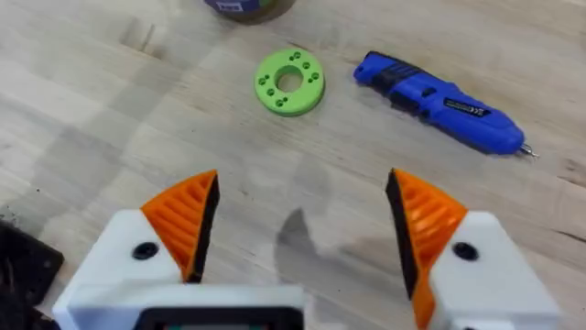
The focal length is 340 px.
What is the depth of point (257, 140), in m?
0.438
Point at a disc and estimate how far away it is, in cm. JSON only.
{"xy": [288, 82], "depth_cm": 44.8}
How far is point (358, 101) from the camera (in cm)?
43.5
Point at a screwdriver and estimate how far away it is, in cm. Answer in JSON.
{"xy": [442, 101], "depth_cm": 37.9}
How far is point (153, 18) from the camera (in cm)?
49.4
